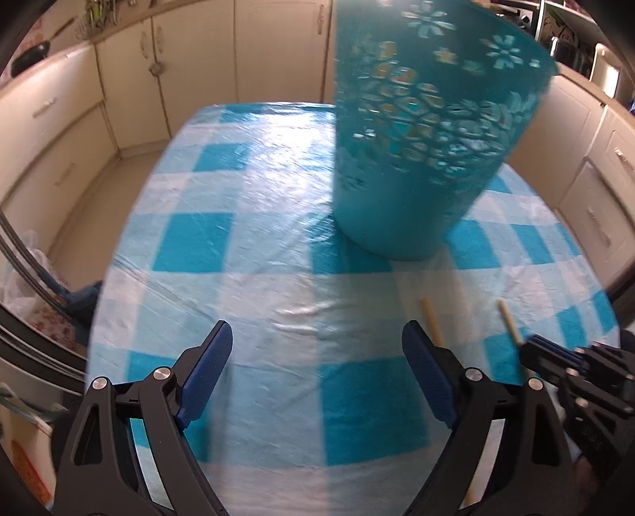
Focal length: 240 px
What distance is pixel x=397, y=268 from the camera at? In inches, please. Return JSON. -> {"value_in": 6.3}
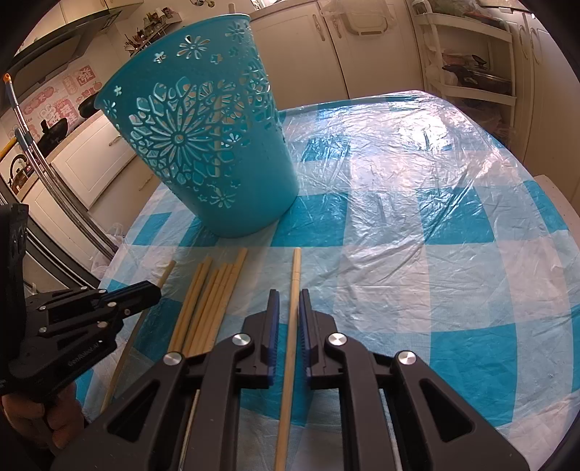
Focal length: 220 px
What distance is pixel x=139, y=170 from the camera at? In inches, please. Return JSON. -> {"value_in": 40.1}
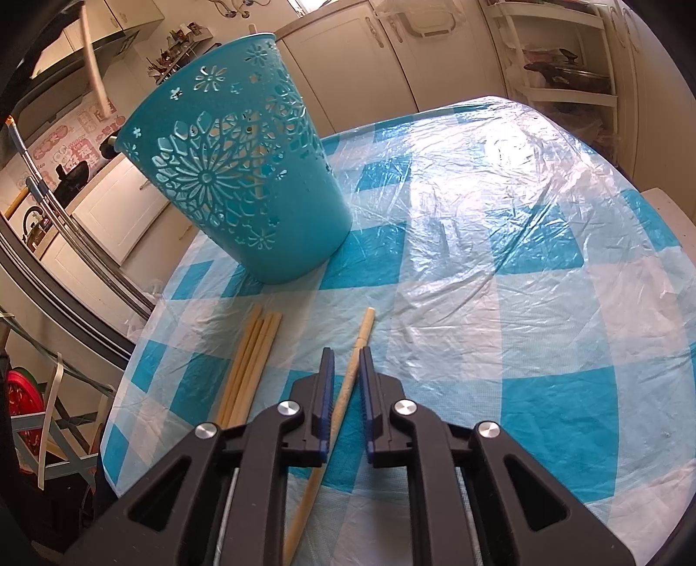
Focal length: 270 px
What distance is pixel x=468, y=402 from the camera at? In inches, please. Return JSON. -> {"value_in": 3.8}
